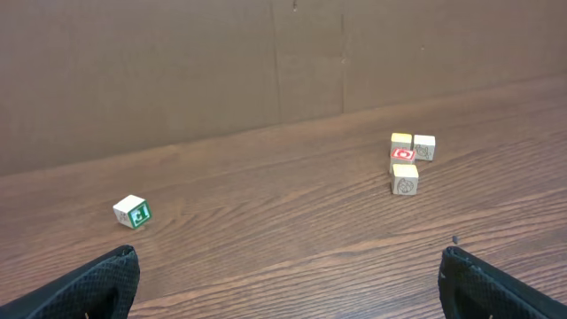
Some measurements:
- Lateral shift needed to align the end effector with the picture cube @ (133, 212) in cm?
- 19.1 cm left
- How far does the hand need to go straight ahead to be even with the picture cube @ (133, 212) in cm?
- 22.4 cm
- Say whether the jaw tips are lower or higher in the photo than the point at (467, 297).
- higher
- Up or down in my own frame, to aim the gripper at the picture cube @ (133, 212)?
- down
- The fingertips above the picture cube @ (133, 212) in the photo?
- no
